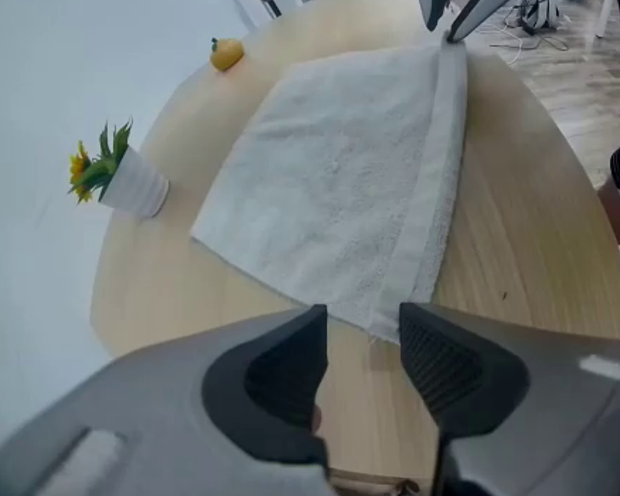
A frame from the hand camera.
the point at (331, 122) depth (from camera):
19.5 centimeters
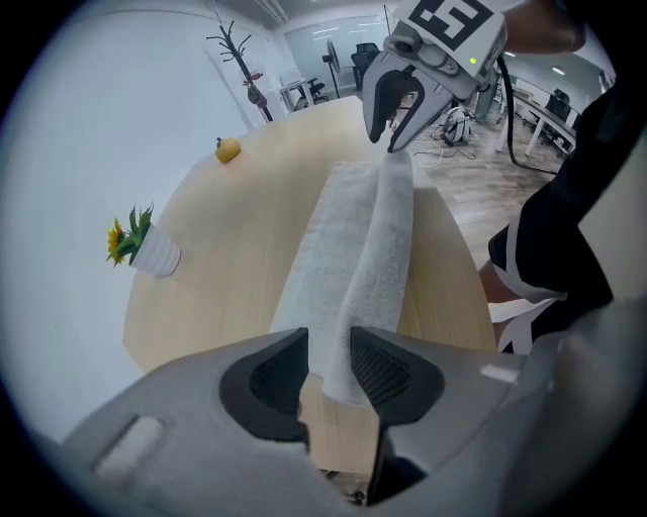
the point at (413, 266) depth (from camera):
14.9 centimeters
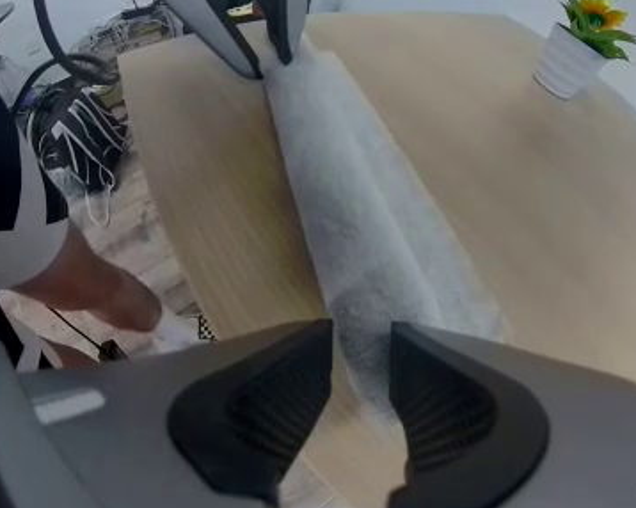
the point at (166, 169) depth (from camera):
16.7 centimeters
